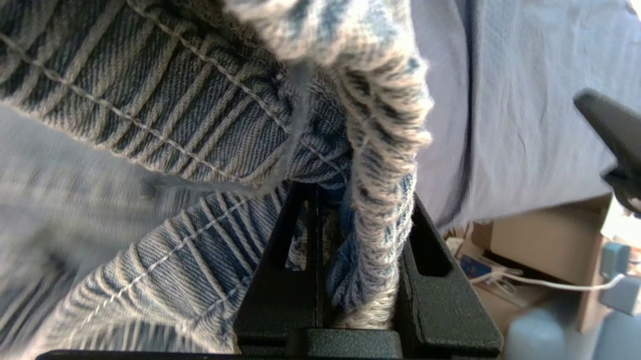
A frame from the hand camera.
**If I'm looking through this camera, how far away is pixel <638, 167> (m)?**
roughly 0.225 m

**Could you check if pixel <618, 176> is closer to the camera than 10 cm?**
no

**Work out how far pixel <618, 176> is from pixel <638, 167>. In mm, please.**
roughly 27 mm

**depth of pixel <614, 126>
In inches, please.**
roughly 9.1 in

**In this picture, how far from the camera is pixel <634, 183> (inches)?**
roughly 9.4 in

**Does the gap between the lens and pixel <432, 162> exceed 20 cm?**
yes

